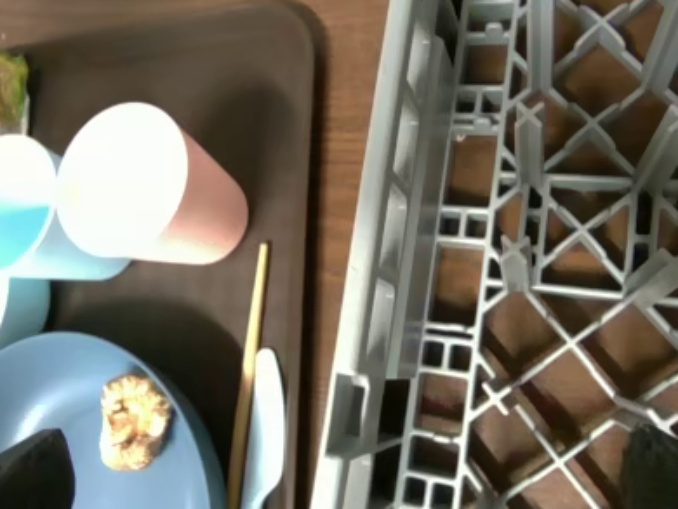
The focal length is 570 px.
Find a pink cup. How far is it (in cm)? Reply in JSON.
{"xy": [124, 202], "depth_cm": 30.7}
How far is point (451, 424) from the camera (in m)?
0.286
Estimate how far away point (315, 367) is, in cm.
31.6
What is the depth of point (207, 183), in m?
0.286
